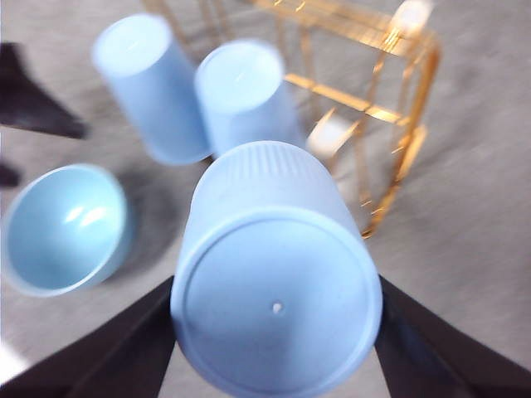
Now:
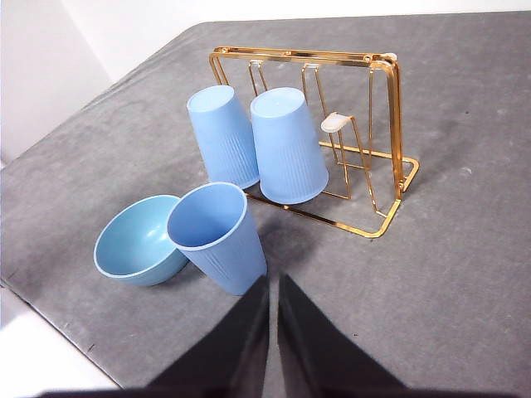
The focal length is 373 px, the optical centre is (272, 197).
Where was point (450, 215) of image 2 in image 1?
[455, 218]
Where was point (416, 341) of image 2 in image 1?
hidden
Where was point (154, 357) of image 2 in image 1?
hidden
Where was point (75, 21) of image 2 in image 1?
out of view
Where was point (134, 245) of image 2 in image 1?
[53, 230]
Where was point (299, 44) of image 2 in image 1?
out of view
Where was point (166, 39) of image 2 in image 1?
out of view
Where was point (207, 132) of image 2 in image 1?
[133, 102]
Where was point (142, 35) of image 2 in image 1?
out of view
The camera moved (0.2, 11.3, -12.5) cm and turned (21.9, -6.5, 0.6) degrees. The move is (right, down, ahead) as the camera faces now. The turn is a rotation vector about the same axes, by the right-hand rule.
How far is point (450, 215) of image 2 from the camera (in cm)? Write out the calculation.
In image 1: (455, 218)
Lens distortion: small
Corrected for the turn = (455, 218) rotated by (-21.9, 6.5, -0.6) degrees = (536, 377)
Disparity in y = 377 - 215 = 162 px
Pixels from centre = 377 - 197 = 180 px
Depth = (focal length * move down - pixels from centre * move ahead) / disparity = (373 * 11.3 - 180 * (-12.5)) / 162 = (4214.9 - (-2250)) / 162 = 6464.9 / 162 = 39.9 cm
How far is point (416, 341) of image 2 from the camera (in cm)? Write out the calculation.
In image 1: hidden, so can't triangulate
Depth ≈ 32.4 cm
